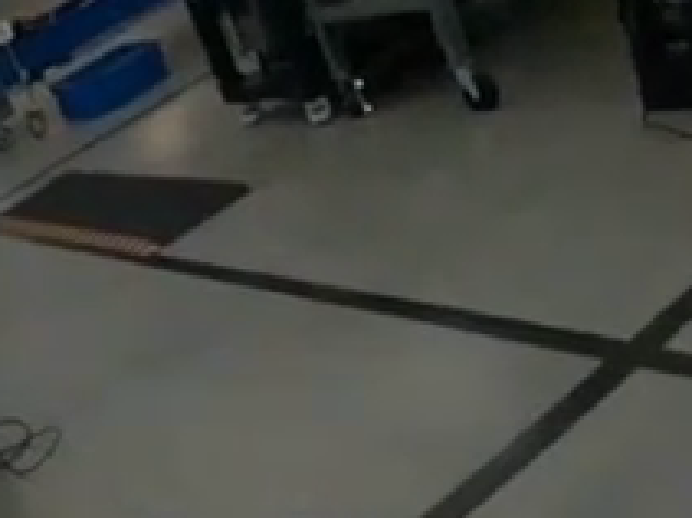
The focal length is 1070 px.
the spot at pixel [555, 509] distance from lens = 182 centimetres
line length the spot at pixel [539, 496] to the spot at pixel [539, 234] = 100 centimetres
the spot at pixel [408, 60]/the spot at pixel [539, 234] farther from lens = the spot at pixel [408, 60]
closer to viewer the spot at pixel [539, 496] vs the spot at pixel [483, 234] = the spot at pixel [539, 496]
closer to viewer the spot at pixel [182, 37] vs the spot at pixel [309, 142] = the spot at pixel [309, 142]
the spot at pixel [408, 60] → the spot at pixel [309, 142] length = 54 centimetres
